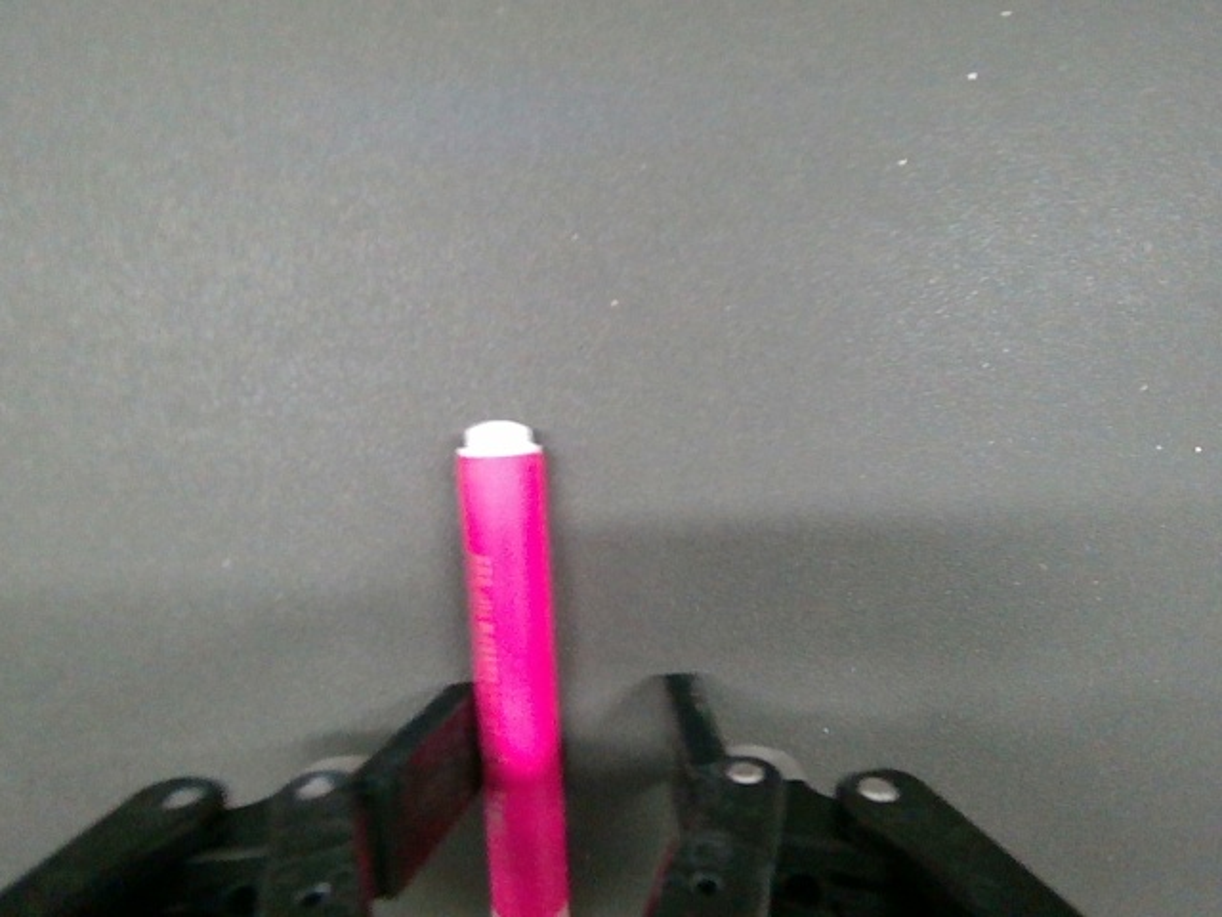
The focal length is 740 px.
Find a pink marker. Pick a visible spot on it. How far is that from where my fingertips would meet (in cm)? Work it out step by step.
Where the fingertips would meet: pixel (570, 746), depth ≈ 16.4 cm
Pink marker: pixel (503, 469), depth ≈ 14.0 cm
Ahead = object depth - fingertip depth = 14.0 - 16.4 = -2.4 cm
Right of the fingertips ≈ -1.1 cm
Down from the fingertips ≈ -6.2 cm
Distance = √(ahead² + right² + down²) = √((-2.4)² + (-1.1)² + (-6.2)²) = 6.7 cm
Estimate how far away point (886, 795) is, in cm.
10.6
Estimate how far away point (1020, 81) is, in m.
0.156
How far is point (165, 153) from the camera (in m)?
0.145
